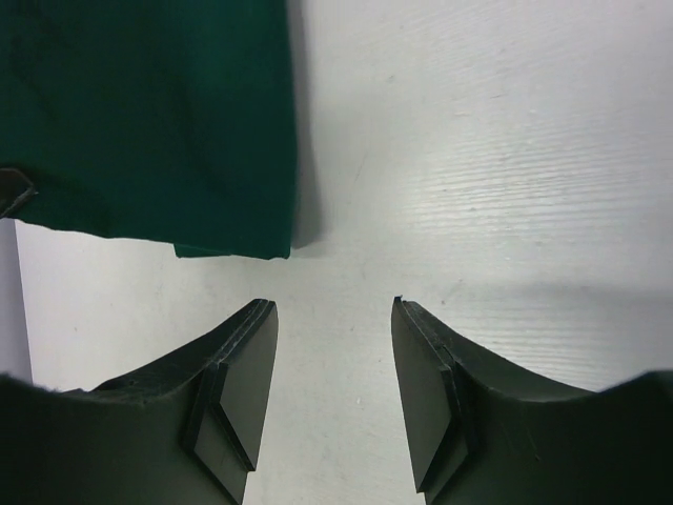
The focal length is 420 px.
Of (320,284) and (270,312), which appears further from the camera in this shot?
(320,284)

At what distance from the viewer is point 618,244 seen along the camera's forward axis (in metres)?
0.19

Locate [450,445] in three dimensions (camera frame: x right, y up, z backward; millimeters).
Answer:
(22, -37, -79)

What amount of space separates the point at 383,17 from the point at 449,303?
17.9 cm

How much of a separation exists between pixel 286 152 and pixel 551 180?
0.17m

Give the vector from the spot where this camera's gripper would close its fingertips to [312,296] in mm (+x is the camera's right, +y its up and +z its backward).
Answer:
(-13, -14, -155)

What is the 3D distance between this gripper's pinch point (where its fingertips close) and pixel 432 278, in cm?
11.7

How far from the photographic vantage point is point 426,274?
250 mm

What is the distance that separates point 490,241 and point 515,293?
0.03 meters

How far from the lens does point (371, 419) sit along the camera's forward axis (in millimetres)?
282

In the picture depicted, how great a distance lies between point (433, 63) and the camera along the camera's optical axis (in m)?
0.24

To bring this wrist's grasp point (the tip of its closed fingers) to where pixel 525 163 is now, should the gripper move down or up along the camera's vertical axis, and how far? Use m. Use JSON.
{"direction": "up", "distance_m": 0.064}

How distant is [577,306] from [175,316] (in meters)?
0.35

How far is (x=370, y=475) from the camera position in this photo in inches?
11.29

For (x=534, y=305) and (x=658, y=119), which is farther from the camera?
(x=534, y=305)

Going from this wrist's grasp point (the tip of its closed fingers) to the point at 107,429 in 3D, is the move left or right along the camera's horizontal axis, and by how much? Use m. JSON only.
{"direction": "left", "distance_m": 0.022}

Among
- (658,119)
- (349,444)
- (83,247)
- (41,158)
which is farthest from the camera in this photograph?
(83,247)

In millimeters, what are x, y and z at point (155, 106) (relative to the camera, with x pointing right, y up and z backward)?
(-105, 85, -242)

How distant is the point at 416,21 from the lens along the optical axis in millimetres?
241

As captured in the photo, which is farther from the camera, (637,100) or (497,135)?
(497,135)

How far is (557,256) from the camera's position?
0.21m

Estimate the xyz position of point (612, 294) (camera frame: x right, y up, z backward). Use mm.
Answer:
(132, -20, -195)

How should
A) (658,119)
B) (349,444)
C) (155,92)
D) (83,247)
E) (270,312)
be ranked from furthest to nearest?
1. (83,247)
2. (349,444)
3. (155,92)
4. (658,119)
5. (270,312)

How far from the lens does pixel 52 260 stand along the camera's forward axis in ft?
1.92

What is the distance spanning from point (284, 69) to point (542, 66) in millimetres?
166

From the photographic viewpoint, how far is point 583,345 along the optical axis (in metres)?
0.20

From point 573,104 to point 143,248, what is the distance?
40.3cm
